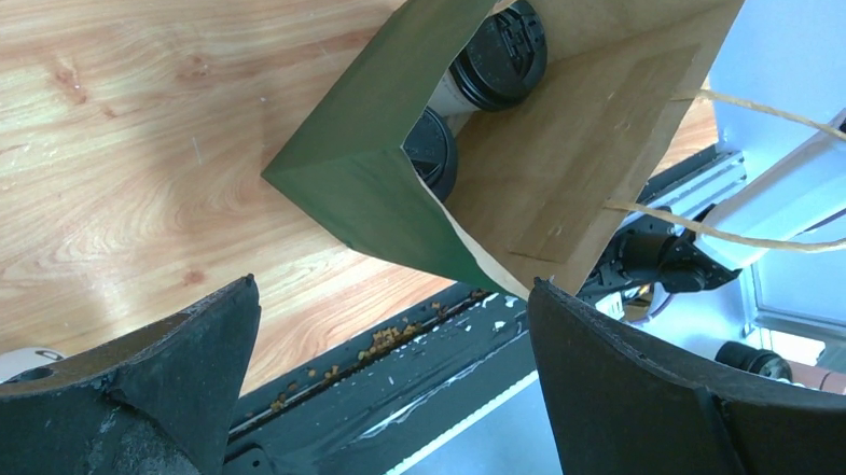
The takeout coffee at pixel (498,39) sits 13.2 inches from the camera.
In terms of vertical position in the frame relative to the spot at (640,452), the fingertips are further up.
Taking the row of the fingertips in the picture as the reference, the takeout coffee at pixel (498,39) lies above it.
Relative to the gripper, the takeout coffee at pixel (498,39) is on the right.
